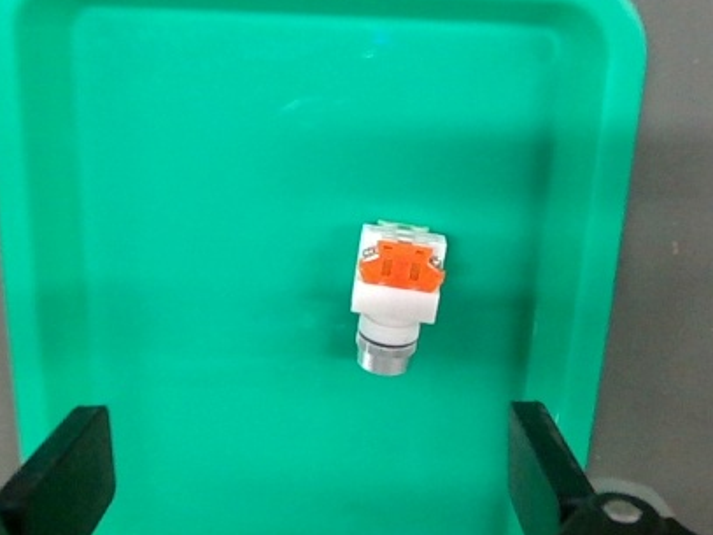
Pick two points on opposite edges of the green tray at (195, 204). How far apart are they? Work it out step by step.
Actual size ≈ 26.4 cm
Opposite edges: (2, 273), (615, 273)
Apparent size = 615 - 2 = 613 px
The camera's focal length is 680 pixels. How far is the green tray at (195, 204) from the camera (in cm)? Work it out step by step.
Depth = focal length · actual size / apparent size = 680 · 26.4 / 613 = 29.3 cm
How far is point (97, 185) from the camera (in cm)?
31.0
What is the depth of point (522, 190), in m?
0.303
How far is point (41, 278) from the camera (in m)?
0.300
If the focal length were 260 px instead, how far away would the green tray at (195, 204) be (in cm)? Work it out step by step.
Depth = focal length · actual size / apparent size = 260 · 26.4 / 613 = 11.2 cm
